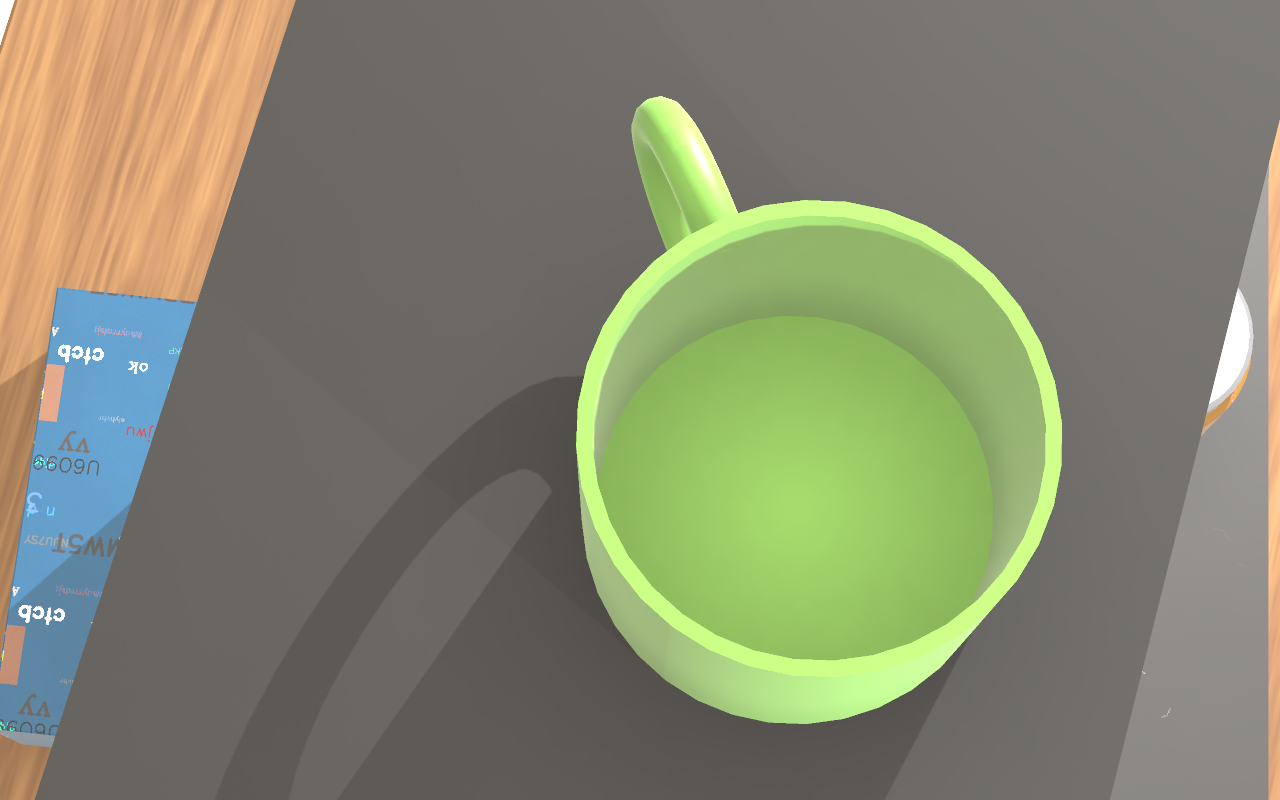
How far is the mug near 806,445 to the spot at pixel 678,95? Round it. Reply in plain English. The direct distance between the mug near 806,445 and the spot at pixel 678,95 works out to 8 centimeters.
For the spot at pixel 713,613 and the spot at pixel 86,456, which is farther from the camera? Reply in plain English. Out of the spot at pixel 713,613 and the spot at pixel 86,456, the one further from the camera is the spot at pixel 86,456.
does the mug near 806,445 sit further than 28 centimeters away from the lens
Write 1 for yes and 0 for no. 1
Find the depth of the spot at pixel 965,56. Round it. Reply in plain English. From the viewpoint of this photo, the spot at pixel 965,56 is 65 centimeters away.
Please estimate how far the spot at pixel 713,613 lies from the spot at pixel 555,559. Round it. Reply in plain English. The distance of the spot at pixel 713,613 from the spot at pixel 555,559 is about 4 centimeters.
